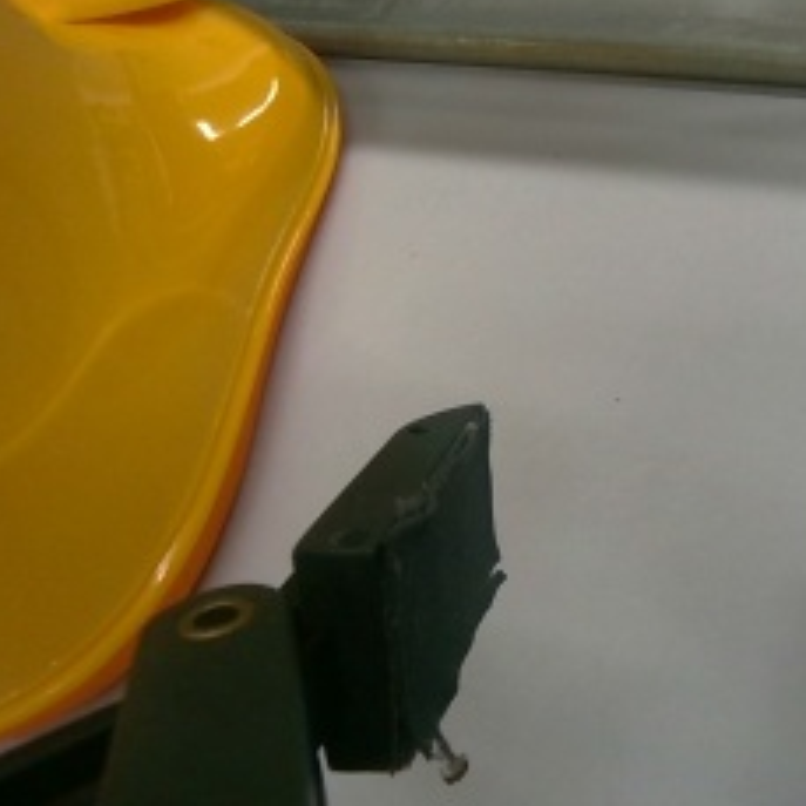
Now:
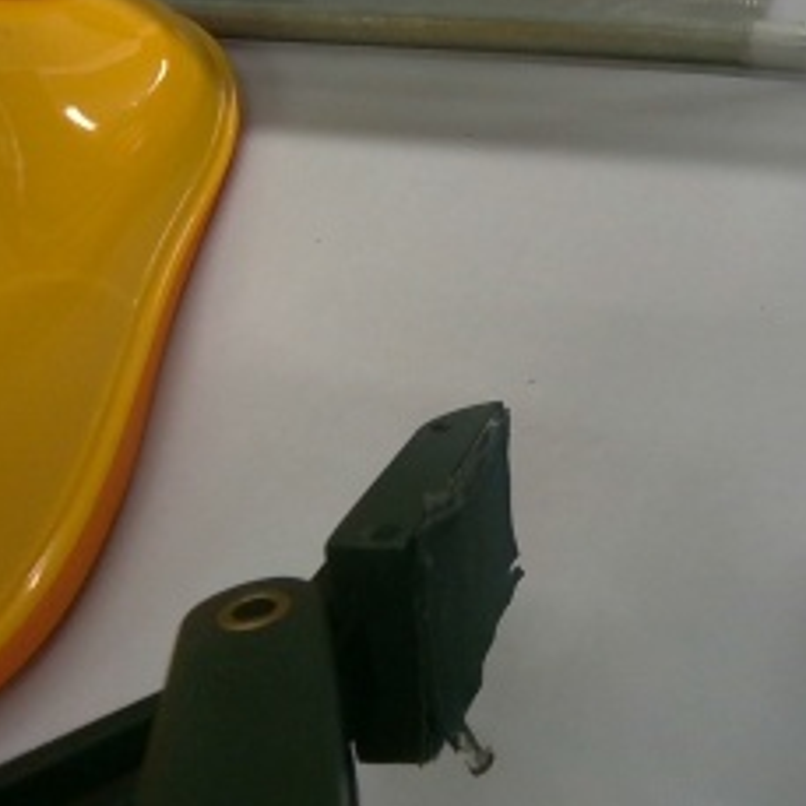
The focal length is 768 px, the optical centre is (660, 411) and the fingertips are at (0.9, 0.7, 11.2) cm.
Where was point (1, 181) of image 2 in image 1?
[148, 196]
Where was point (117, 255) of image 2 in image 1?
[234, 267]
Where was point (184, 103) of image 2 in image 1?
[292, 121]
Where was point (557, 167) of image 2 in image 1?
[642, 187]
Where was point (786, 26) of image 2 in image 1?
out of view
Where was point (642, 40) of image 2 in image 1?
[728, 63]
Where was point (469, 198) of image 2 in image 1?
[556, 217]
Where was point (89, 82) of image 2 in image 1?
[213, 100]
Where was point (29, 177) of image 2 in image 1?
[168, 192]
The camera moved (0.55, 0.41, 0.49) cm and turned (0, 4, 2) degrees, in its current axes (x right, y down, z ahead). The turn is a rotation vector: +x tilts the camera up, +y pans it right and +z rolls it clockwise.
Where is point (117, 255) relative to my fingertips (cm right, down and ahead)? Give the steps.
In image 1: (234, 267)
Lens distortion: small
With the camera's turn undone = (234, 267) rotated by (0, -4, -2) degrees = (156, 277)
Shift in x = 156 − 117 = 39 px
Pixels from centre = 156 − 660 = -504 px
Depth = (focal length × move right − pixels from centre × move ahead) ÷ shift = (768 × 0.55 − (-504) × 0.49) ÷ 39 = (422.4 − (-246.96)) ÷ 39 = 669.36 ÷ 39 = 17.2 cm
Right of the camera = (x − centre x) × depth ÷ focal length = (117 − 660) × 17.2 ÷ 768 = -12.2 cm
Down from the camera = (y − centre y) × depth ÷ focal length = (255 − 411) × 17.2 ÷ 768 = -3.5 cm
Offset = (right, down, depth) − fingertips = (-12.2, -3.5, 17.2) − (0.9, 0.7, 11.2) = (-13.1, -4.2, 6.0) cm
Between the fingers? no
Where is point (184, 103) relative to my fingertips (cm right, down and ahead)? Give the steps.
In image 1: (292, 121)
Lens distortion: small, but the point shifts too little to triangulate reliably
Depth ≈ 19.7 cm
Right of the camera = (x − centre x) × depth ÷ focal length = (184 − 660) × 19.7 ÷ 768 = -12.2 cm
Down from the camera = (y − centre y) × depth ÷ focal length = (103 − 411) × 19.7 ÷ 768 = -7.9 cm
Offset = (right, down, depth) − fingertips = (-12.2, -7.9, 19.7) − (0.9, 0.7, 11.2) = (-13.1, -8.6, 8.5) cm
Between the fingers? no
